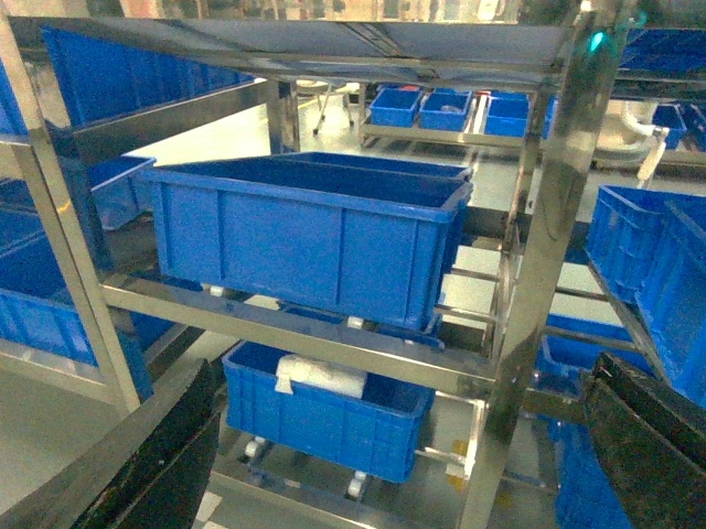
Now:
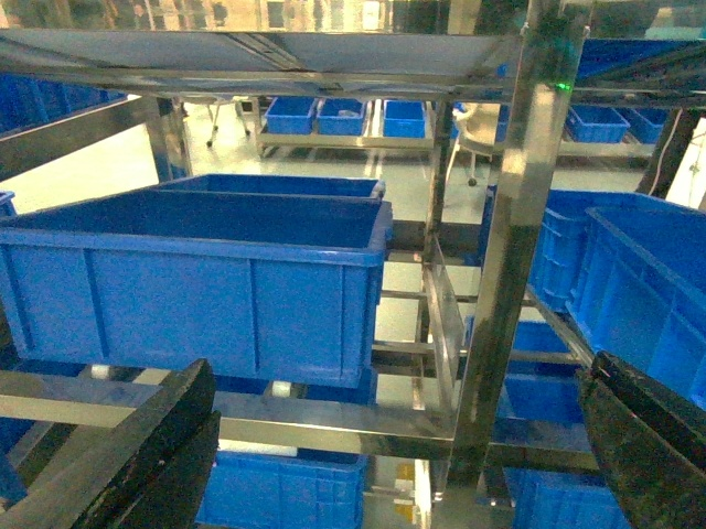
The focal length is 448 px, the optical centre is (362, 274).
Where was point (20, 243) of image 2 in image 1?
[174, 182]
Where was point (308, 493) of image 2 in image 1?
[367, 432]
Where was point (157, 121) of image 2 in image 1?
[276, 103]
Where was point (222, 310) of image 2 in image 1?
[315, 249]
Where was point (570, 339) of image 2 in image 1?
[636, 331]
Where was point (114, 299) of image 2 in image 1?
[234, 233]
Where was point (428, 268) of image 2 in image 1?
[506, 256]
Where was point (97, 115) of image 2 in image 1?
[230, 93]
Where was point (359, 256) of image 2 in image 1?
[432, 213]
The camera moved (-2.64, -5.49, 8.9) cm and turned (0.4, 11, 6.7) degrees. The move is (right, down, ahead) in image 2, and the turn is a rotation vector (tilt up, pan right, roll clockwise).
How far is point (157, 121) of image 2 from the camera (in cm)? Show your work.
Same point in image 1: (276, 103)
Lens distortion: small
With the camera's turn undone = (276, 103) rotated by (-0.4, -11, -6.7) degrees = (162, 113)
Disparity in y = 113 - 121 = -8 px, too small to triangulate
Estimated depth ≈ 104.6 cm
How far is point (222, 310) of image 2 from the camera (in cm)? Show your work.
Same point in image 1: (315, 249)
Lens distortion: small
With the camera's turn undone = (315, 249) rotated by (-0.4, -11, -6.7) degrees = (223, 262)
Disparity in y = 262 - 310 = -48 px
Pixels from centre = 262 - 274 = -12 px
Depth = (focal length × move down - pixels from centre × move ahead) / disparity = (448 × (-5.49) - (-12) × 8.9) / (-48) = (-2459.52 - (-106.8)) / (-48) = -2352.72 / (-48) = 49.0 cm
